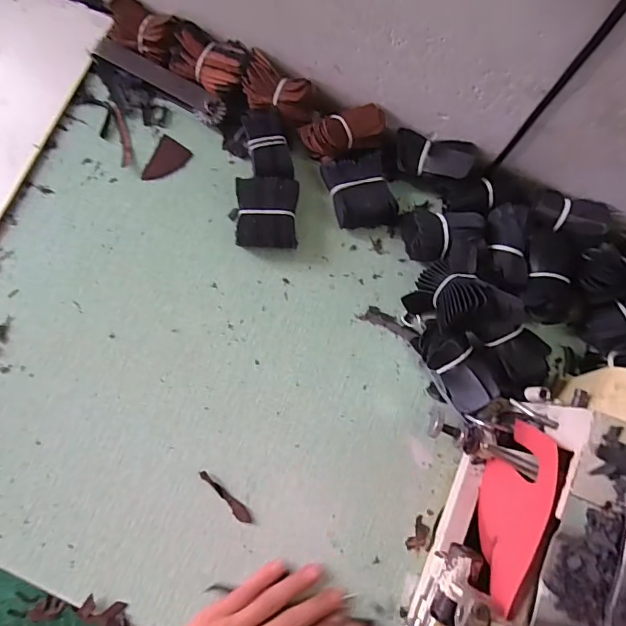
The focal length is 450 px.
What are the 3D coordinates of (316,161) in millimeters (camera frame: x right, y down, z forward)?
(4, -159, 475)

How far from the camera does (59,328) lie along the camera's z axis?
0.443 m

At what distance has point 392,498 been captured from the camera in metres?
0.434

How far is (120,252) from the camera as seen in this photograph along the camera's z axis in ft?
1.505

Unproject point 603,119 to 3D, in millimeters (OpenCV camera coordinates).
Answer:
(226, -150, 351)

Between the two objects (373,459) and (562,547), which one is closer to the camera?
(562,547)

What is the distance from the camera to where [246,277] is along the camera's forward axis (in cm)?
45.9

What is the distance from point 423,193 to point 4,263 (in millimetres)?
431

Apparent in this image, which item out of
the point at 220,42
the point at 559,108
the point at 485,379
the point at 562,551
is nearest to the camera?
the point at 562,551

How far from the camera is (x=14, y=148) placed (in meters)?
0.460

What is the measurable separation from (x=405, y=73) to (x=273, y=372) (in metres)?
0.298

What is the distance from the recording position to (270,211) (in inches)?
17.39

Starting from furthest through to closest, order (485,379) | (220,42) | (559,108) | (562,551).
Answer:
1. (220,42)
2. (485,379)
3. (559,108)
4. (562,551)

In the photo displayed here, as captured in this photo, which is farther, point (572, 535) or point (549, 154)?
point (549, 154)

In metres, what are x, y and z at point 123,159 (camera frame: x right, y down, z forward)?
(-0.197, -0.160, 0.472)

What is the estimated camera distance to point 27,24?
1.587ft

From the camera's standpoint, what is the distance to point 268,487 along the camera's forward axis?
0.431 m

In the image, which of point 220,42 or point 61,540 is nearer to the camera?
point 61,540

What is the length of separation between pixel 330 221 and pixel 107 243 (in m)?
0.227

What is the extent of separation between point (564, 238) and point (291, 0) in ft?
1.093

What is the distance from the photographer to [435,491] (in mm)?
435

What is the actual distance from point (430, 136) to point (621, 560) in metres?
0.389
